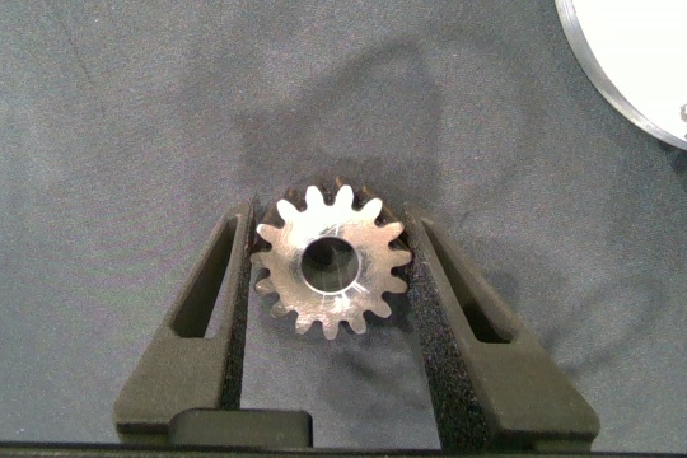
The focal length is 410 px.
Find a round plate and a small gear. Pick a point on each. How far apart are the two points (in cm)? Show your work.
Round plate: pixel (631, 37), depth ≈ 10.6 cm
Small gear: pixel (330, 261), depth ≈ 12.6 cm
Offset across the image ≈ 9.7 cm
Depth offset = 12.6 − 10.6 = 2.0 cm
Distance = √(offset across the image² + depth offset²) = √(9.7² + 2.0²) = 9.9 cm
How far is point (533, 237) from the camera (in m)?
0.129
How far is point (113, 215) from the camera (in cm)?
13.5
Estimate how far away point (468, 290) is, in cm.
9.1
